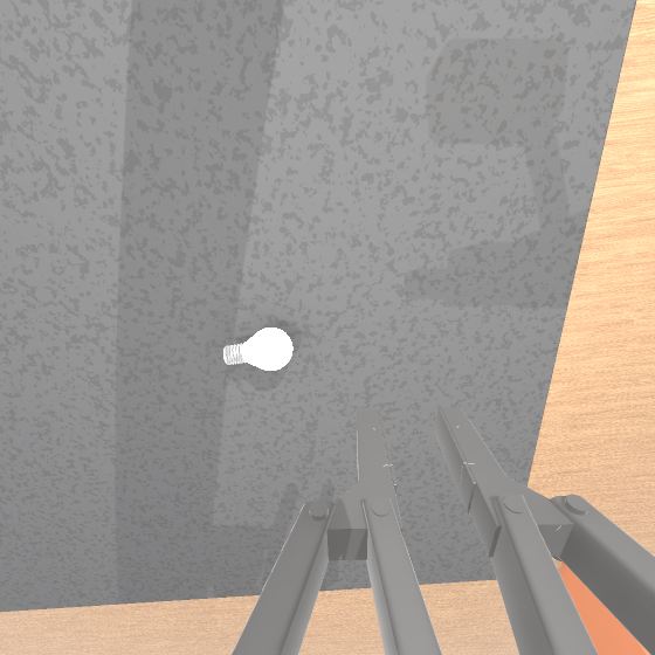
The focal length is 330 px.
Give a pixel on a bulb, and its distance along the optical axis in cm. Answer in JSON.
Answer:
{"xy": [262, 350], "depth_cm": 21.6}

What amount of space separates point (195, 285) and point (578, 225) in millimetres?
248

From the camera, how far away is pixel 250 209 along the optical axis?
0.20 metres

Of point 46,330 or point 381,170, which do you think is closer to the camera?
point 381,170

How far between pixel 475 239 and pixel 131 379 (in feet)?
0.88

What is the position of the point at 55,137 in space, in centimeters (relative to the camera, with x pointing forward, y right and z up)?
(18.6, -15.2, 10.6)

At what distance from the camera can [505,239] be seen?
212mm

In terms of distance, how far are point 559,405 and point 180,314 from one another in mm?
1476

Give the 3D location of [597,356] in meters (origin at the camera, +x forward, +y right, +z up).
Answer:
(1.183, 0.954, -0.101)

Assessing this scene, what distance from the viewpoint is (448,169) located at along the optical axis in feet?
0.64

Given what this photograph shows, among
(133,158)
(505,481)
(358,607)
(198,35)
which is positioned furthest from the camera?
(358,607)

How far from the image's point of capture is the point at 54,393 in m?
0.27

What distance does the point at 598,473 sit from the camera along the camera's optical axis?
1.45 meters

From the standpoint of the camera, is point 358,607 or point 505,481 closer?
point 505,481

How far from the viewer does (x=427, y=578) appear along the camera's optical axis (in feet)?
1.27

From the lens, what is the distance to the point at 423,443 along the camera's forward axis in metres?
0.29

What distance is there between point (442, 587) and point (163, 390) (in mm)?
2265

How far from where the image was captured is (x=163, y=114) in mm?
181
